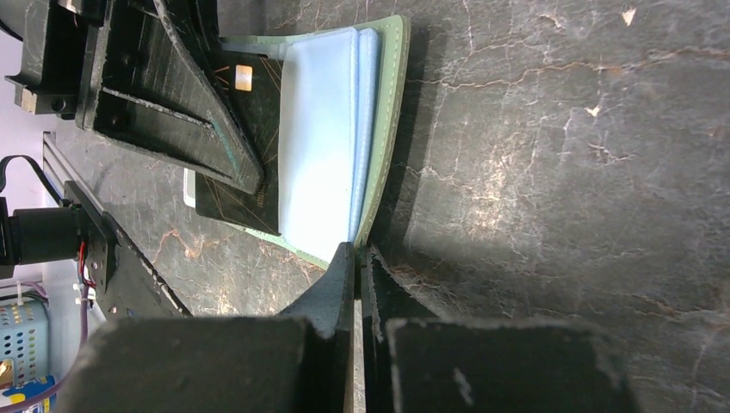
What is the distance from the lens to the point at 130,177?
0.352 metres

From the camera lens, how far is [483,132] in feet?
0.398

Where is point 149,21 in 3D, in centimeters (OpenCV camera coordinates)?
(-9.5, -8.3, 16.4)

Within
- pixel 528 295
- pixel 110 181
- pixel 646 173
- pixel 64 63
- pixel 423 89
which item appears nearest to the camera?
pixel 646 173

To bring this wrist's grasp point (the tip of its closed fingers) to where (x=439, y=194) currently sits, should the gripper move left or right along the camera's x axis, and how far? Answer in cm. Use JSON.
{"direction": "right", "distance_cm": 2.9}

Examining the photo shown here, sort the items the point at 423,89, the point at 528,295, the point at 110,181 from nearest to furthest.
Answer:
the point at 528,295 → the point at 423,89 → the point at 110,181

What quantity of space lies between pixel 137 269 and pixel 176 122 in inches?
9.51

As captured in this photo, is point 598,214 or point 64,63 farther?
point 64,63

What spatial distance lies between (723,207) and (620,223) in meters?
0.020

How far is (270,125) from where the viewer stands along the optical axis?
17.8cm

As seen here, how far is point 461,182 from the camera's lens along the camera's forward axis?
127 mm

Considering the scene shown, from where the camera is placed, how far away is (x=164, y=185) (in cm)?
29.8

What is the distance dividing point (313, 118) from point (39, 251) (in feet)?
1.372

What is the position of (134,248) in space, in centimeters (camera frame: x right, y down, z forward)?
(-22.2, 3.9, 35.8)

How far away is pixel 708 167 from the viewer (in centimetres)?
8.6

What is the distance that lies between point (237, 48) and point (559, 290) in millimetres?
175

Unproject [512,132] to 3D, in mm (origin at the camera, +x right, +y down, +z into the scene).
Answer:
(46, -23, 115)

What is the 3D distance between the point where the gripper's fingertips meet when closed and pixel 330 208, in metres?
0.021

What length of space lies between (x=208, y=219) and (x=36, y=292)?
0.691 metres

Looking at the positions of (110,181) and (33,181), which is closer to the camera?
(110,181)

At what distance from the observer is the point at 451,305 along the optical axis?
0.434ft

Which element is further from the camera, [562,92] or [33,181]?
[33,181]

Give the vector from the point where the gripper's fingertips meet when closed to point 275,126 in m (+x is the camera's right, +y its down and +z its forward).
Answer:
(-0.040, -0.056, 0.028)

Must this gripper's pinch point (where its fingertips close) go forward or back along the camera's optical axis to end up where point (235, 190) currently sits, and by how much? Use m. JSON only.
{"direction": "forward", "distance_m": 0.042}

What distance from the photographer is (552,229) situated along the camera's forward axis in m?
0.109

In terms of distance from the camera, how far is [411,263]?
0.143 m
